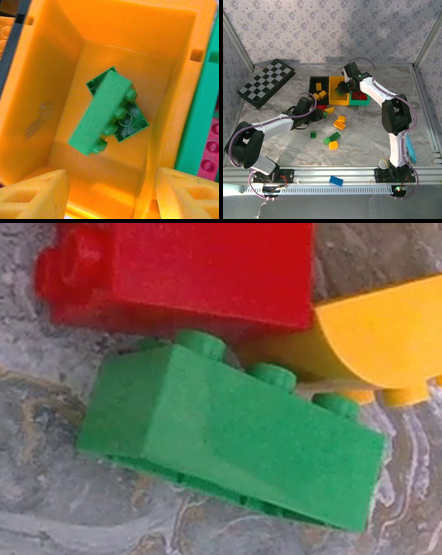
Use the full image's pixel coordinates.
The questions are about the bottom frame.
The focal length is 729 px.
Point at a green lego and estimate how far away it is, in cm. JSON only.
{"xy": [235, 425], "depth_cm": 12.2}
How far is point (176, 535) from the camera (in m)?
0.152
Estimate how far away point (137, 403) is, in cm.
12.2
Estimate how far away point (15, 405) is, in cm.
13.7
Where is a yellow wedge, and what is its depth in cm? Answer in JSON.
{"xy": [420, 324], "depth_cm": 14.2}
